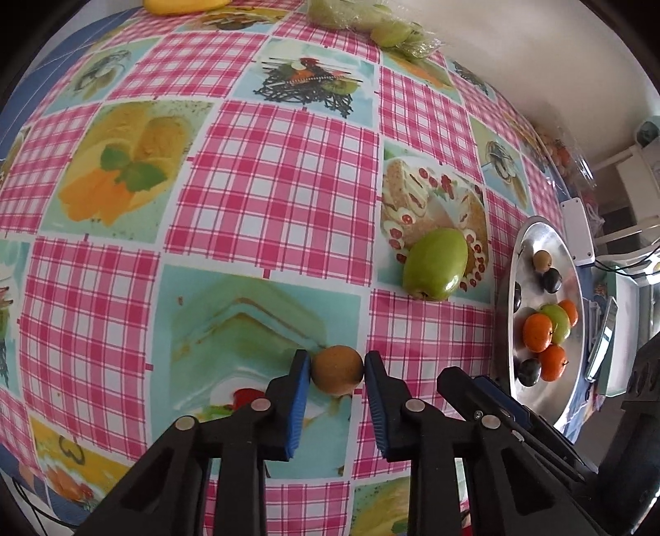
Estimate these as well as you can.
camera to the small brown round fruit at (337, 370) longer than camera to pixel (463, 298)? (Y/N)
N.
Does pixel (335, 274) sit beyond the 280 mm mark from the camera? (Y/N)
N.
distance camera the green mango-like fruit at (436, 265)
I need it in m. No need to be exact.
Estimated at 0.13 m.
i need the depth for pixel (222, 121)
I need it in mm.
That's 133 mm.
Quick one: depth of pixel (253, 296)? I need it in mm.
128 mm.
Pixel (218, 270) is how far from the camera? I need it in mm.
124 mm.
